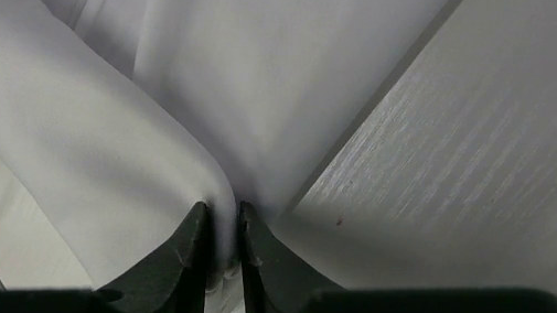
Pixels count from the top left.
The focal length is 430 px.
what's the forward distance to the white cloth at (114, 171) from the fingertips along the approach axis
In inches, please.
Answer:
0.9 inches.
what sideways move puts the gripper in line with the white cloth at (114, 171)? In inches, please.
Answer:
Left: 1.7 inches.
